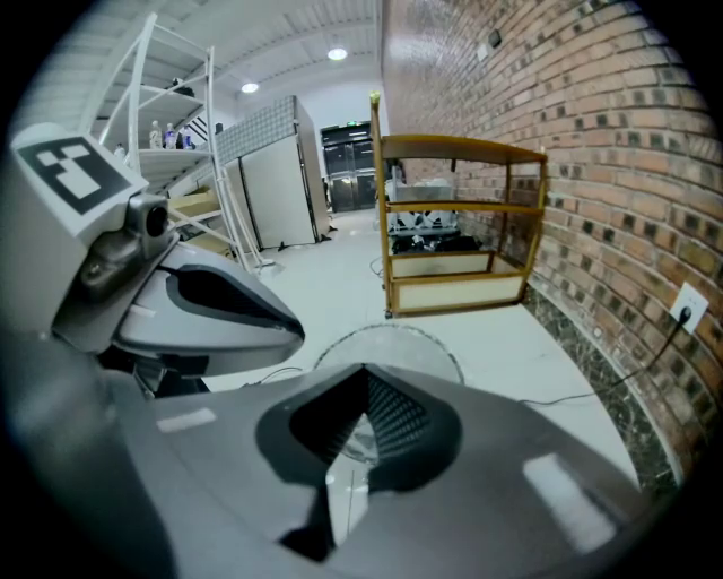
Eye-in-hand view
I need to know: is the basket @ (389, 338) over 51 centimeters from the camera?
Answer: No
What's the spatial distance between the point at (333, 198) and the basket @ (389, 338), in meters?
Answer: 5.181
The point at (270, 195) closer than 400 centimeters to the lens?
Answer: Yes
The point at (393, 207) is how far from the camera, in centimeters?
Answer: 50.0
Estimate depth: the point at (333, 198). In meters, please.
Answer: 4.692
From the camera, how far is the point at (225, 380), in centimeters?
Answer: 47.5
